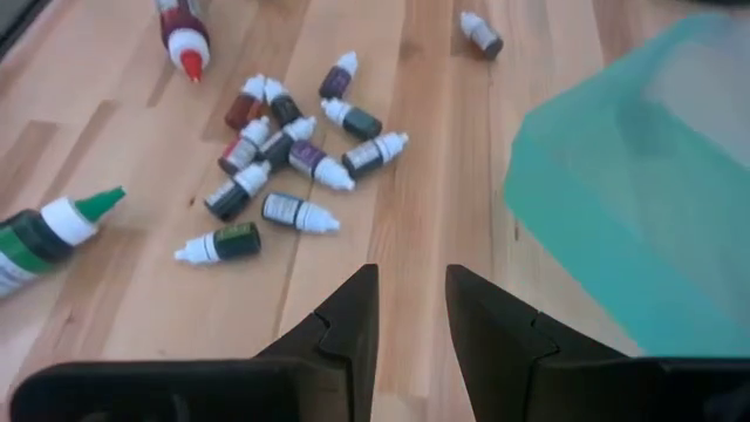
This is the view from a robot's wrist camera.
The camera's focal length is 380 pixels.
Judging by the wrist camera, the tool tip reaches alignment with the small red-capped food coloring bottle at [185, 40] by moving up.
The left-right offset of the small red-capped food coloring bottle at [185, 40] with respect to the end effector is fifteen centimetres left.
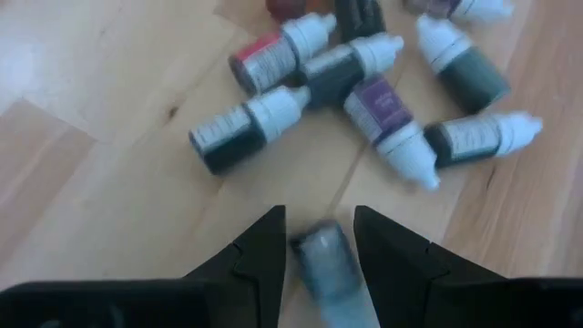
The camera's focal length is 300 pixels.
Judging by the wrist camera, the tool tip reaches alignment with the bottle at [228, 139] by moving up.
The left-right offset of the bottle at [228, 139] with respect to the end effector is three centimetres left.
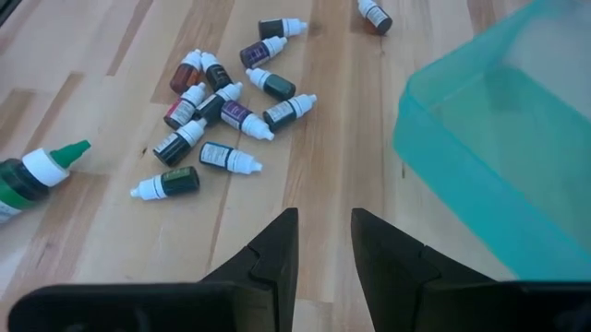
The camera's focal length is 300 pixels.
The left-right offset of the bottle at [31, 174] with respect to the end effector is twenty centimetres left.
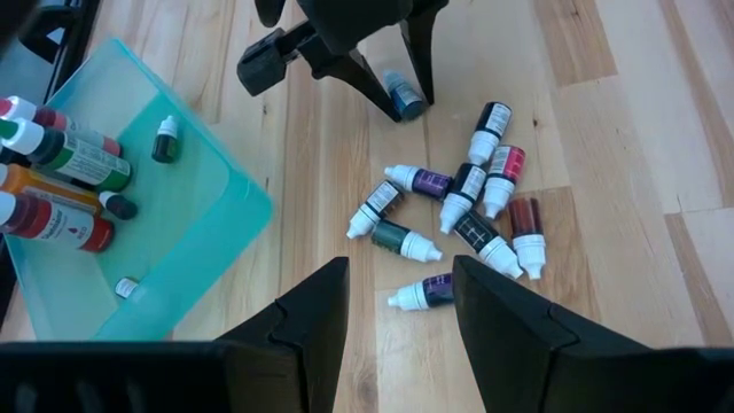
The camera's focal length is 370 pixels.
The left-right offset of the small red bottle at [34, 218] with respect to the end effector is twenty-eight centimetres left.
